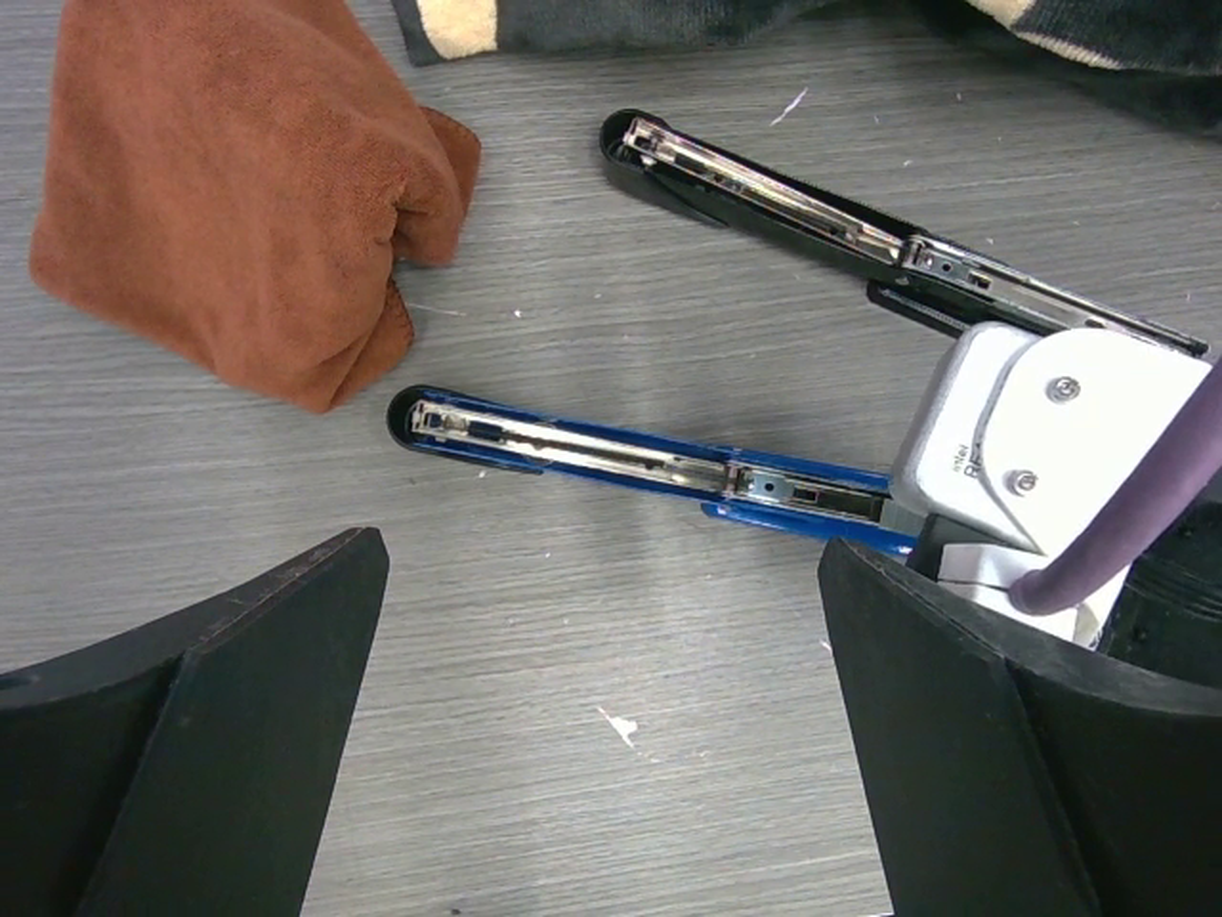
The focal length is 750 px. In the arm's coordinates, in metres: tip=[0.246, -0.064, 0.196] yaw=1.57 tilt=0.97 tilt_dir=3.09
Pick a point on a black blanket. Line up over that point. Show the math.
Black blanket: at (1148, 56)
Spot straight below the gripper: (572, 535)
Gap right in the image ~ 0.200 m
Gap up in the image ~ 0.173 m
Image right, in the arm's axes = (cos(yaw), sin(yaw)) = (cos(1.57), sin(1.57)) = (0.001, 1.000)
Image up, in the arm's axes = (-sin(yaw), cos(yaw)) = (-1.000, 0.001)
Move = gap right * image right + gap up * image up = 0.200 * (0.001, 1.000) + 0.173 * (-1.000, 0.001) = (-0.173, 0.200) m
New position = tip + move = (0.246, -0.064) + (-0.173, 0.200) = (0.073, 0.136) m
Length of the move = sqrt((-0.173)**2 + 0.200**2) = 0.264 m
Lined up to begin with (within 0.02 m)? 0.264 >= 0.02, so no
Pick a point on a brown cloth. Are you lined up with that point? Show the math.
Brown cloth: at (249, 167)
Spot straight below the gripper: (572, 535)
Gap right in the image ~ -0.114 m
Gap up in the image ~ 0.122 m
Image right, in the arm's axes = (cos(yaw), sin(yaw)) = (cos(1.57), sin(1.57)) = (0.001, 1.000)
Image up, in the arm's axes = (-sin(yaw), cos(yaw)) = (-1.000, 0.001)
Move = gap right * image right + gap up * image up = -0.114 * (0.001, 1.000) + 0.122 * (-1.000, 0.001) = (-0.122, -0.114) m
New position = tip + move = (0.246, -0.064) + (-0.122, -0.114) = (0.124, -0.178) m
Length of the move = sqrt((-0.122)**2 + (-0.114)**2) = 0.167 m
Lined up (within 0.02 m)? 0.167 >= 0.02, so no
